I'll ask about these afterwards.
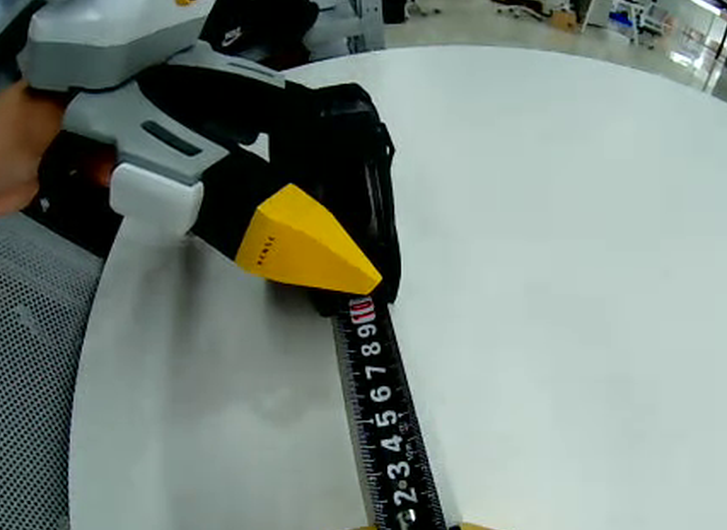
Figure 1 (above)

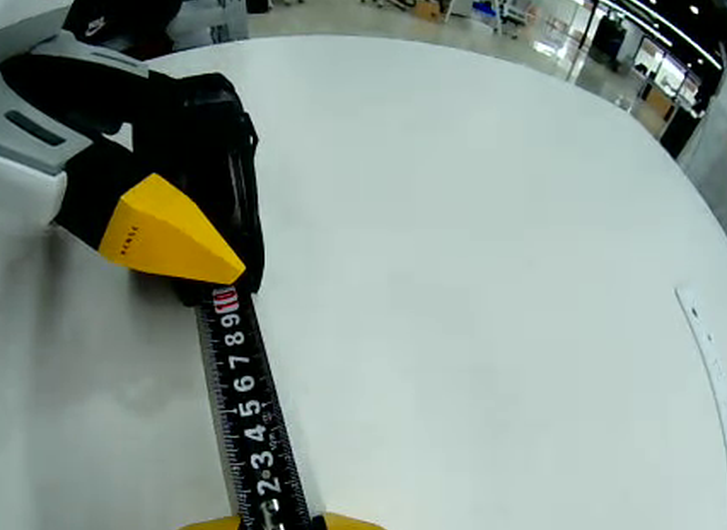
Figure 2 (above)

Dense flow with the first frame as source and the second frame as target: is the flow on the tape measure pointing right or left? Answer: Left
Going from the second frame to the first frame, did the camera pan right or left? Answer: Left
